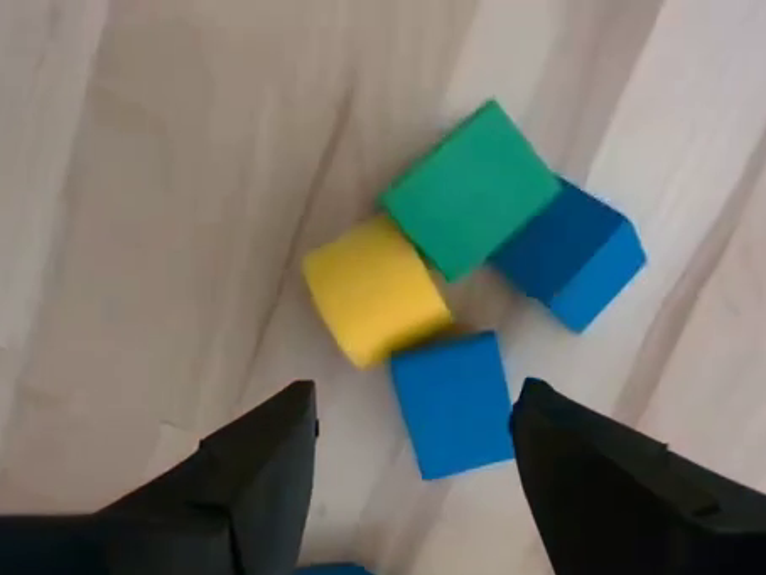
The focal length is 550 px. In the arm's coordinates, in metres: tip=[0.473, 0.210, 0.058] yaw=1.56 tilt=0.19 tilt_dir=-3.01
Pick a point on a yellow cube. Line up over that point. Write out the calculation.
Yellow cube: pixel (373, 287)
Spot straight below the gripper: (406, 347)
Offset right in the picture: about -0.009 m
Offset up in the picture: about 0.017 m
Picture right, in the arm's axes = (cos(yaw), sin(yaw)) = (cos(1.56), sin(1.56)) = (0.011, 1.000)
Picture up, in the arm's axes = (-sin(yaw), cos(yaw)) = (-1.000, 0.011)
Move = offset right * picture right + offset up * picture up = -0.009 * (0.011, 1.000) + 0.017 * (-1.000, 0.011) = (-0.017, -0.009) m
New position = tip + move = (0.473, 0.210) + (-0.017, -0.009) = (0.456, 0.201) m
Distance to move = sqrt((-0.017)^2 + (-0.009)^2) = 0.019 m
Already lined up (within 0.02 m)? 0.019 < 0.02, so yes
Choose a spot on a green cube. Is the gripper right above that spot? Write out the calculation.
Green cube: pixel (466, 188)
Spot straight below the gripper: (406, 347)
Offset right in the picture: about 0.015 m
Offset up in the picture: about 0.043 m
Picture right, in the arm's axes = (cos(yaw), sin(yaw)) = (cos(1.56), sin(1.56)) = (0.011, 1.000)
Picture up, in the arm's axes = (-sin(yaw), cos(yaw)) = (-1.000, 0.011)
Move = offset right * picture right + offset up * picture up = 0.015 * (0.011, 1.000) + 0.043 * (-1.000, 0.011) = (-0.043, 0.015) m
New position = tip + move = (0.473, 0.210) + (-0.043, 0.015) = (0.430, 0.225) m
Distance to move = sqrt((-0.043)^2 + 0.015^2) = 0.046 m
Lined up (within 0.02 m)? 0.046 >= 0.02, so no
